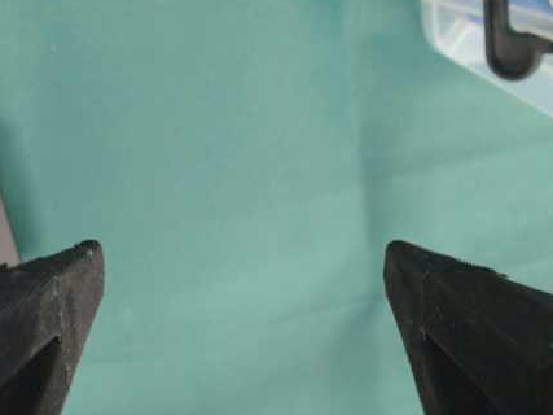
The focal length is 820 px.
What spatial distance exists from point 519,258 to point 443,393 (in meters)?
0.360

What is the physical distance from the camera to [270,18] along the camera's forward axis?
0.392 m

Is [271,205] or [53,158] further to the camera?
[271,205]

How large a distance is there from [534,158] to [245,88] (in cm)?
16.8

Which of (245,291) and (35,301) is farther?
(245,291)

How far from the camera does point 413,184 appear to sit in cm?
44.4

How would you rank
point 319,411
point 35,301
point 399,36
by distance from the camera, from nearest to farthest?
1. point 35,301
2. point 399,36
3. point 319,411

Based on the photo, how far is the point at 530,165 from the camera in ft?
1.501

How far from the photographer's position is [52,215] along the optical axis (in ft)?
1.318

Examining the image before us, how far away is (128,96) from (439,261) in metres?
0.270

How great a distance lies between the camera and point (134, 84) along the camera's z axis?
1.272 feet

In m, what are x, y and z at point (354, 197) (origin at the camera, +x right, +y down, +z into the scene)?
(0.041, -0.005, 0.438)

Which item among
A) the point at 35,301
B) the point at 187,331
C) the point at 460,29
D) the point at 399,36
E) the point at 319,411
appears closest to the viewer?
the point at 35,301

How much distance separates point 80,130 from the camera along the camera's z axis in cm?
38.9

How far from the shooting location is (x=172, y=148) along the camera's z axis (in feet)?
1.324

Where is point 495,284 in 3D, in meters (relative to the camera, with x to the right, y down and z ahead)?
(0.034, 0.012, 0.130)

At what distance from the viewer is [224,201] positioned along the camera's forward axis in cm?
42.1

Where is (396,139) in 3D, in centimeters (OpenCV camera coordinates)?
(6.2, -3.5, 43.2)

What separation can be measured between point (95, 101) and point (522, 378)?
317 mm

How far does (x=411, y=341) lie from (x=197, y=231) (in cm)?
28.2

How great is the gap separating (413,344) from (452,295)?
0.026 meters

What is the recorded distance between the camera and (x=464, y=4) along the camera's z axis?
37.2 cm

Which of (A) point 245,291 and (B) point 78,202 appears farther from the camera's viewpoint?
(A) point 245,291
